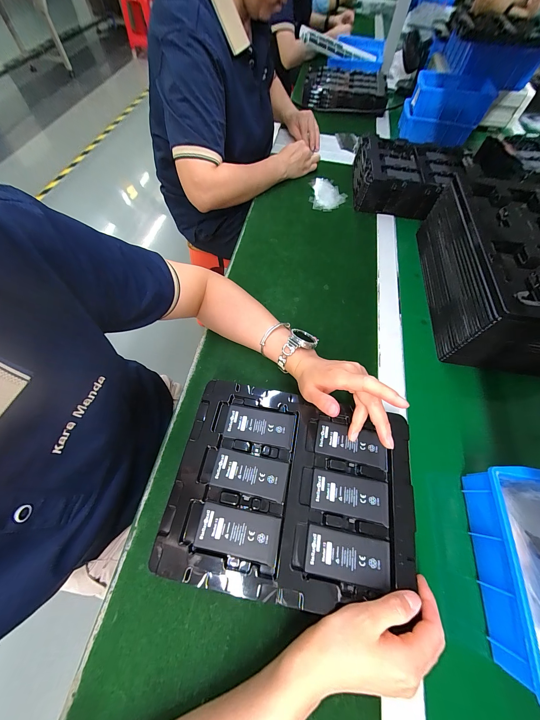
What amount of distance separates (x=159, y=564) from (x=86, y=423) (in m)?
0.163

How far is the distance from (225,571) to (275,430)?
152mm

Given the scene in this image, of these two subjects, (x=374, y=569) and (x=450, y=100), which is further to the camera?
(x=450, y=100)

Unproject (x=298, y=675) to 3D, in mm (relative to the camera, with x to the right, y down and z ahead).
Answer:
(25, 274, 222)

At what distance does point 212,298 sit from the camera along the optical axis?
39.6 cm

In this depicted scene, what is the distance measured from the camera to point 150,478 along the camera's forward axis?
334 mm

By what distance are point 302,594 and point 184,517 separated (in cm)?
14.3

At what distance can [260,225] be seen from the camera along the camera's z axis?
1.912 feet

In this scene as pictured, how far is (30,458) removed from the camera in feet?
0.659

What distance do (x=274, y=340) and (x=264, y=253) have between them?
24.9 centimetres

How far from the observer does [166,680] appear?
0.252 m

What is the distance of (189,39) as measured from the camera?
1.441 feet

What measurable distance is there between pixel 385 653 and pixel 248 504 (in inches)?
6.54

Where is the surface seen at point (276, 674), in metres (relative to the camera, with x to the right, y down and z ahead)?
(0.006, 0.280, 0.228)

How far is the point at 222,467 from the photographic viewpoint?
1.014ft

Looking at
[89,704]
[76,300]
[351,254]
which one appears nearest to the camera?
[76,300]

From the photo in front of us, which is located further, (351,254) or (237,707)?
(351,254)

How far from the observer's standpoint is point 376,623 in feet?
0.747

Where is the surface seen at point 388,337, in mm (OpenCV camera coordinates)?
(210, -39, 452)

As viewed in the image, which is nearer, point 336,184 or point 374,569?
point 374,569

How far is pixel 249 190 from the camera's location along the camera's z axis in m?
0.589

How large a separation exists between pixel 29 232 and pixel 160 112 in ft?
1.894

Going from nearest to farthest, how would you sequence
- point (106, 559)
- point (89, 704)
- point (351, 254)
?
point (89, 704), point (106, 559), point (351, 254)
